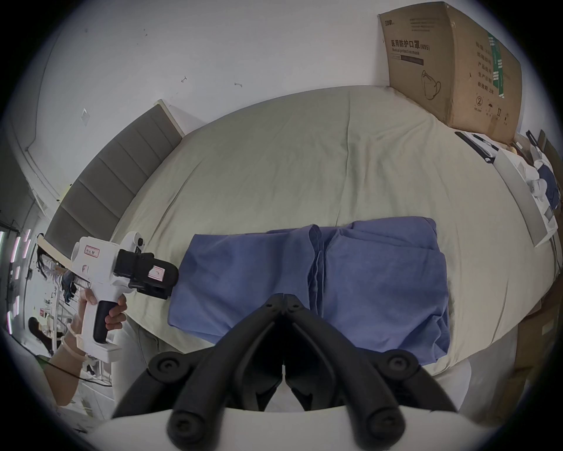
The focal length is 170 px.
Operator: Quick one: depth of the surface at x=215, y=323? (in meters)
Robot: 0.183 meters.
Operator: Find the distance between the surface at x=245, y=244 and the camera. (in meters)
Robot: 0.246 meters.
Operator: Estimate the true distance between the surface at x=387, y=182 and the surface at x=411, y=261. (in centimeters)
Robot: 15.5 centimeters.
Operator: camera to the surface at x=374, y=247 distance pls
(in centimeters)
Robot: 18.3 centimeters.
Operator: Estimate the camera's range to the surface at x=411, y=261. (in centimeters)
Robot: 16.0 centimeters.
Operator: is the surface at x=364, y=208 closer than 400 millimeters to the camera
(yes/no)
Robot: Yes.
